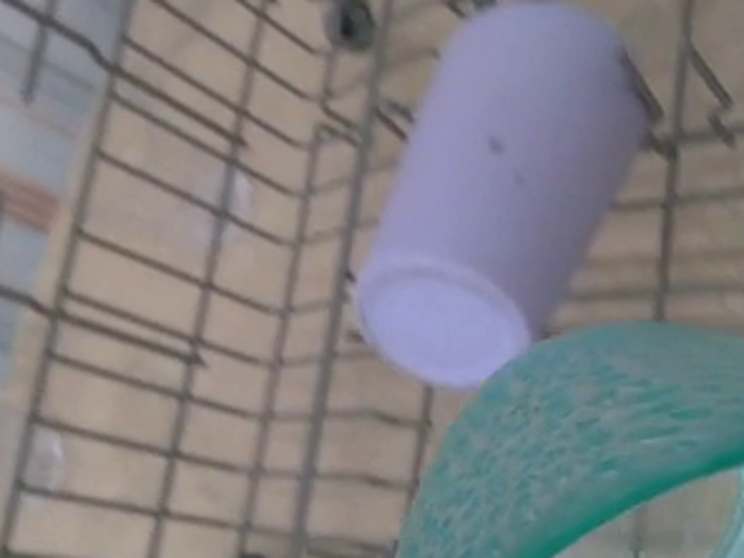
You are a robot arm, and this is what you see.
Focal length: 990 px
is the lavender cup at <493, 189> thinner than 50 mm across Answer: no
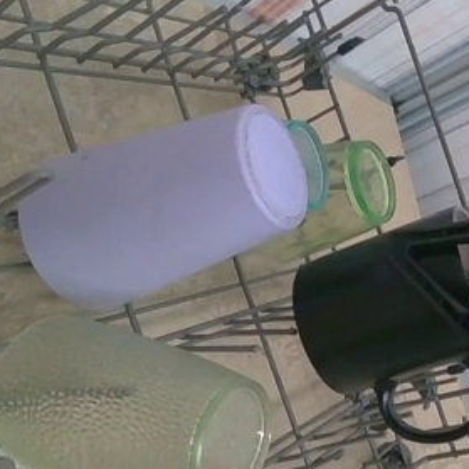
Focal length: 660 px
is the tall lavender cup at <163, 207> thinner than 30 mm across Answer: no
